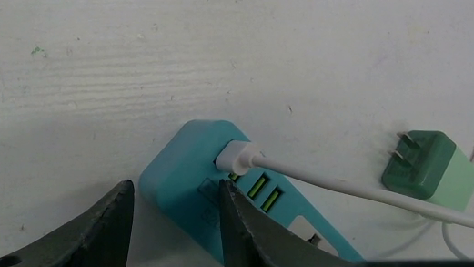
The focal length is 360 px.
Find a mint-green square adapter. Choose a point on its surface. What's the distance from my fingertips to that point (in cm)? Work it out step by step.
Where the fingertips would meet: at (176, 187), depth ≈ 14.8 cm
Mint-green square adapter: at (428, 169), depth ≈ 20.1 cm
Ahead = object depth - fingertip depth = 20.1 - 14.8 = 5.3 cm
Right of the fingertips ≈ 14.1 cm
Down from the fingertips ≈ -0.1 cm
Distance = sqrt(ahead^2 + right^2 + down^2) = sqrt(5.3^2 + 14.1^2 + (-0.1)^2) = 15.1 cm
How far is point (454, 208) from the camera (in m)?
0.207
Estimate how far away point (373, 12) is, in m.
0.218
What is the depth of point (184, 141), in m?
0.156
